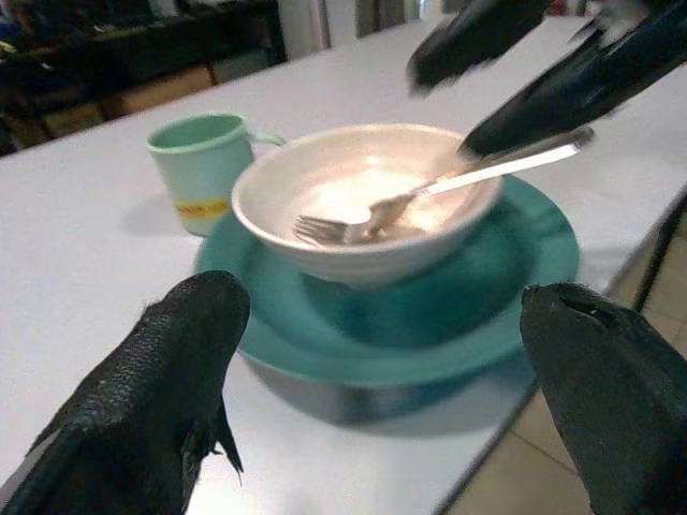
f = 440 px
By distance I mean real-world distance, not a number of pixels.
- pixel (308, 325) ↔ pixel (338, 366) distance: 4.9 cm
- farther from camera (the fork located at (429, 192) vs pixel (177, 267)): pixel (177, 267)
- dist pixel (609, 447) to pixel (657, 171): 37.4 cm
- depth at the green mug: 31.8 cm
- white bowl position in the image: (364, 199)
